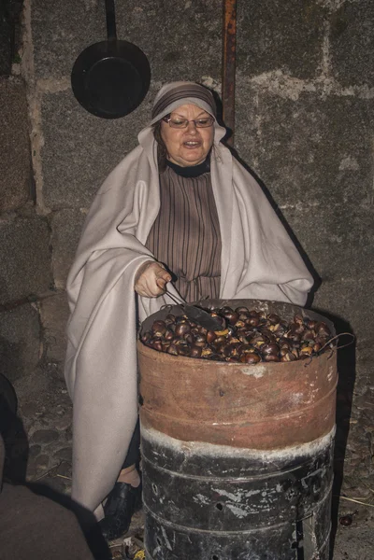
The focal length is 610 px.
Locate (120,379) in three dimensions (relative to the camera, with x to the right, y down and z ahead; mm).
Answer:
(-335, 499, 3039)

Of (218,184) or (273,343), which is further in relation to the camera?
(218,184)

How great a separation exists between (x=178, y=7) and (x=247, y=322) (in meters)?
2.77

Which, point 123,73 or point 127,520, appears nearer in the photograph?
point 127,520

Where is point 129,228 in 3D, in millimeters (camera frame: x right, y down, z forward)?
(-308, -278, 3256)

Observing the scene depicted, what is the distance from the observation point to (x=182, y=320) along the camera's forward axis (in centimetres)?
264

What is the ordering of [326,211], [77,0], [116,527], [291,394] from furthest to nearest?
[326,211] → [77,0] → [116,527] → [291,394]

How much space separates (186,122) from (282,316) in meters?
1.23

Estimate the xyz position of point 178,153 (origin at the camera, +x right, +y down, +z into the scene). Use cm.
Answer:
(-5, -71, 340)

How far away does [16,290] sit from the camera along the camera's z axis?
15.0ft

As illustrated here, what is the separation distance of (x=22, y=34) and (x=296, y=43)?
6.68ft

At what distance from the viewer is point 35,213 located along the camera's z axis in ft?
15.5

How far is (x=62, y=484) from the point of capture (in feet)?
12.3

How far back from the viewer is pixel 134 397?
10.1ft

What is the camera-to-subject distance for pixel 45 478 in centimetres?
380

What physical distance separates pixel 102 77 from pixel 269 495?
3096 mm

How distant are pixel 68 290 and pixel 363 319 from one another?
3099mm

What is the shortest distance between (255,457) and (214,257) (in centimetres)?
145

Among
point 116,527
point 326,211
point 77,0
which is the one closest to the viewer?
point 116,527

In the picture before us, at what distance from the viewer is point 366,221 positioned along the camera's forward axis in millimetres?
5242

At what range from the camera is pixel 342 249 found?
17.2ft

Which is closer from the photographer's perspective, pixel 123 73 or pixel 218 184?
pixel 218 184

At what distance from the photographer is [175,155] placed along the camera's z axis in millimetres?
3430
